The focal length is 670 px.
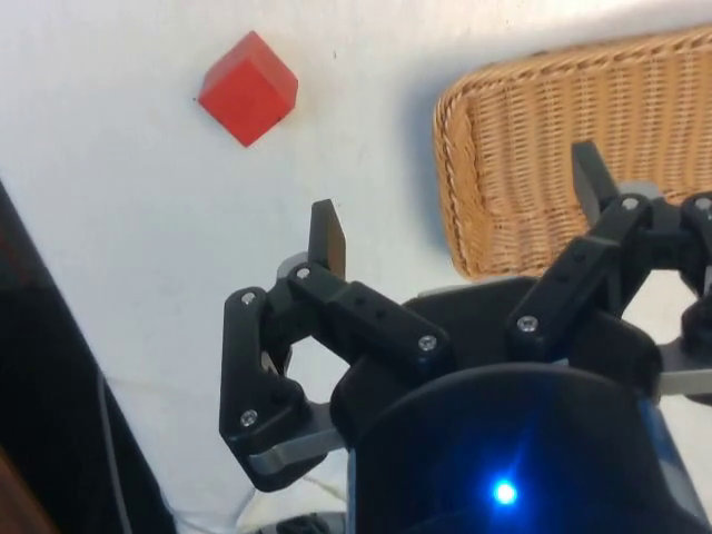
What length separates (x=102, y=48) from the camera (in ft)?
1.641

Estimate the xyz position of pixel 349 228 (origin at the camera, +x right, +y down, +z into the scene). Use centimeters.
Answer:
(-0.8, -4.5, 60.4)

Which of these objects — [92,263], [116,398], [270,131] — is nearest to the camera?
[270,131]

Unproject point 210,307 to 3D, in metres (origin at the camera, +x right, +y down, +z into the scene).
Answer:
(-0.145, 0.028, 0.664)

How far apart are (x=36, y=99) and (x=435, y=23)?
1.013 ft

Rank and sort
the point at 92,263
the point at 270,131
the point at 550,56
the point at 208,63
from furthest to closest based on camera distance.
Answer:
1. the point at 92,263
2. the point at 270,131
3. the point at 208,63
4. the point at 550,56

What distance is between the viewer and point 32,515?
104.1cm

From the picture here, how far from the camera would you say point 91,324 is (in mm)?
677

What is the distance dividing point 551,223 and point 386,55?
200 millimetres

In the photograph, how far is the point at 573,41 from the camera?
0.499 meters

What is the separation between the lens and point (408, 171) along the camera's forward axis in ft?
1.864

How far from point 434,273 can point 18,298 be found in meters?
1.417

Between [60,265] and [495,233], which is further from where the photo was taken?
[60,265]

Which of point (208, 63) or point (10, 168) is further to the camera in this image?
point (10, 168)

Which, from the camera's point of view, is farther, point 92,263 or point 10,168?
point 92,263

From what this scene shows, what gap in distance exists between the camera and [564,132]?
0.531m

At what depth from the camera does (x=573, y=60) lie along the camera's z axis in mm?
442

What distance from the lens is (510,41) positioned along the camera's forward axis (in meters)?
0.499

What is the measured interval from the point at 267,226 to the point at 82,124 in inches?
6.63

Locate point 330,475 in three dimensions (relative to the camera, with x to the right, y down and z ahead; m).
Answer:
(-0.034, 0.246, 0.848)

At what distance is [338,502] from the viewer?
888mm

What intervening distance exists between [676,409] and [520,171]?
0.395m

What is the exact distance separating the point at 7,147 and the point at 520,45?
41.1 centimetres
